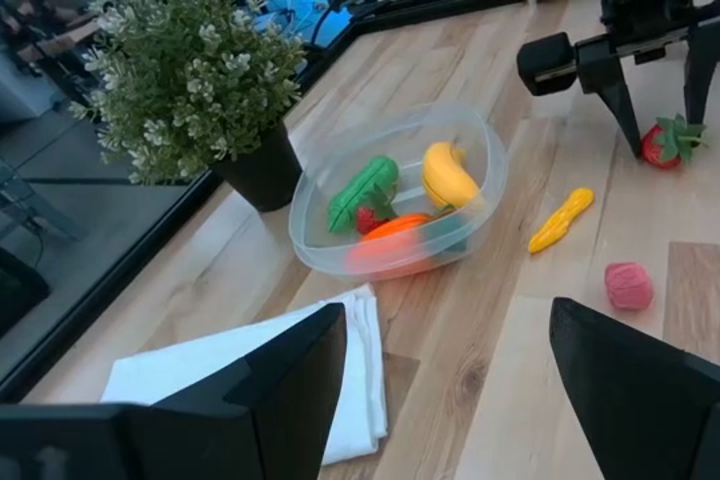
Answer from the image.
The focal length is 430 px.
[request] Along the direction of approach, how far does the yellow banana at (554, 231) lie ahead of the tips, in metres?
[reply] 0.195
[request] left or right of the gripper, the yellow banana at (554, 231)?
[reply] right
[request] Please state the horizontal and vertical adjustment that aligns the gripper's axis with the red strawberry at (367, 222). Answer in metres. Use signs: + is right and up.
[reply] [-0.042, -0.047]
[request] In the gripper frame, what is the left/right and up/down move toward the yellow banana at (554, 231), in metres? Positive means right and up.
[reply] [0.094, -0.040]
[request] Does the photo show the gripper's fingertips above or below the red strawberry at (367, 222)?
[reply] below
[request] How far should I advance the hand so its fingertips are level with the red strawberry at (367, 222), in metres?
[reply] 0.239
